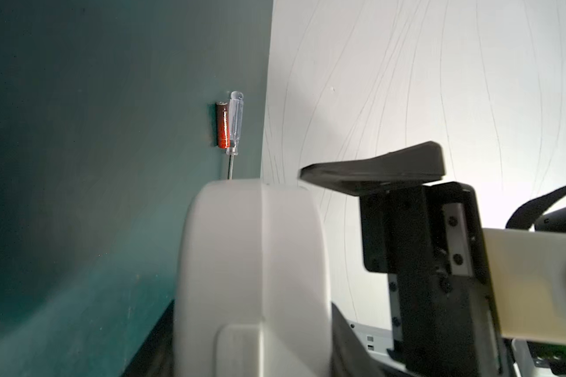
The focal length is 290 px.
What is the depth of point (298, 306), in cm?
7.3
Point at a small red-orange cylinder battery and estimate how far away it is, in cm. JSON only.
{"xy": [223, 132], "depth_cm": 32.0}
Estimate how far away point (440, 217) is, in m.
0.18
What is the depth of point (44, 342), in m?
0.12
